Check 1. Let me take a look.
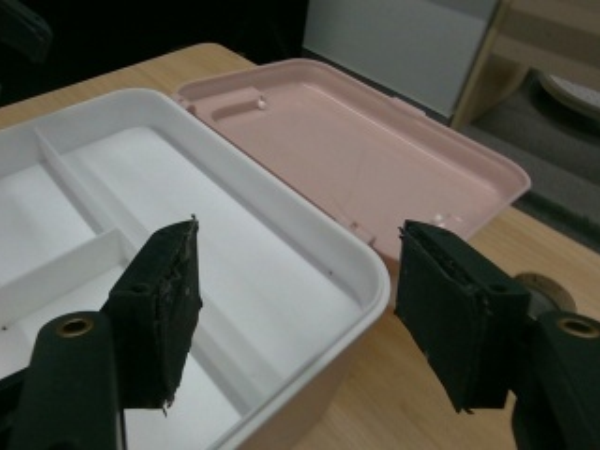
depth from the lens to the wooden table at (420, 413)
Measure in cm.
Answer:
26.5 centimeters
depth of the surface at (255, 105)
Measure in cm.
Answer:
33.0 centimeters
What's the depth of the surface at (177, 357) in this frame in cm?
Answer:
7.7 centimeters
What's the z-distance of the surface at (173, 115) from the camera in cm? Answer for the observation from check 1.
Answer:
25.4 centimeters
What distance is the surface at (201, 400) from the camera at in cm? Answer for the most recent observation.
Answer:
15.9 centimeters
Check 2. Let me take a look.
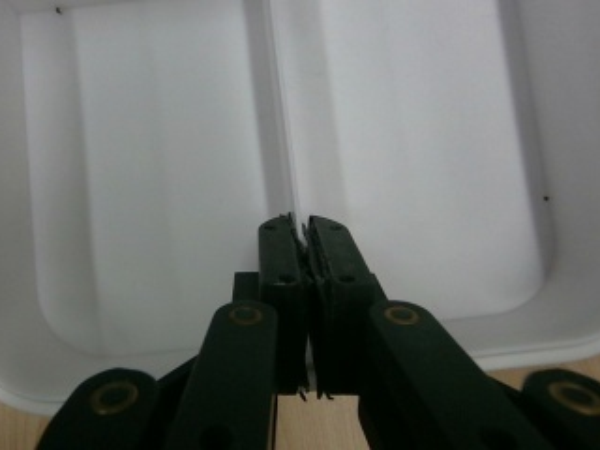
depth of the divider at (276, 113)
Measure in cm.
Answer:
20.1 centimeters
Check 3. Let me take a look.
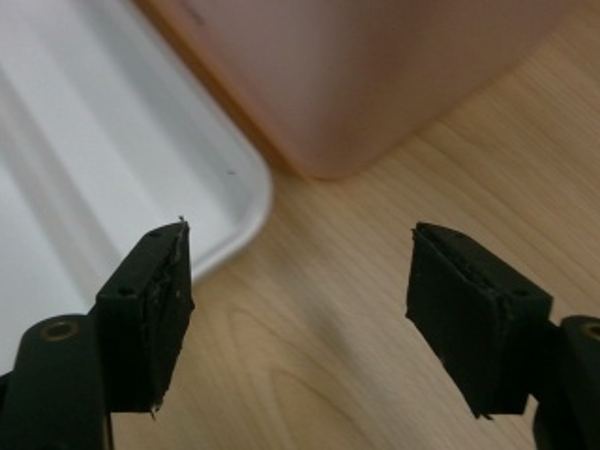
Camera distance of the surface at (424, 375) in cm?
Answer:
15.8 centimeters
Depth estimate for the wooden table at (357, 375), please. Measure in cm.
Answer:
15.6 centimeters
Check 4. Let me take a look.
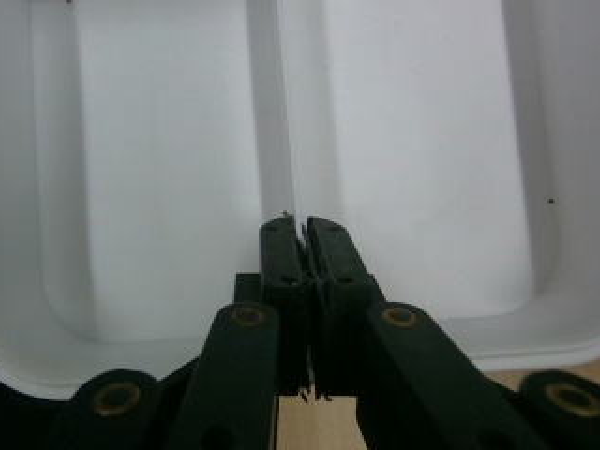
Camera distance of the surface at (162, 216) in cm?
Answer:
19.2 centimeters
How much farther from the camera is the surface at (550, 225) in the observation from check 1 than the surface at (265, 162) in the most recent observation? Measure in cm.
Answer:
106.7 centimeters
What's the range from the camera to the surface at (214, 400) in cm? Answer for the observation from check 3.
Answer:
14.9 centimeters
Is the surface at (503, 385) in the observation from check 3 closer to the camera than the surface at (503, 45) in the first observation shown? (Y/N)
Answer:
Y
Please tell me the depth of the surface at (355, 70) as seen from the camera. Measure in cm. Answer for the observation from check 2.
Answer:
21.1 centimeters
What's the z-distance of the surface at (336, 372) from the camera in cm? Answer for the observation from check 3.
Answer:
15.6 centimeters
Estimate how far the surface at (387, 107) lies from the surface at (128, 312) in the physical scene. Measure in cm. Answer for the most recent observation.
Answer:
15.8 centimeters
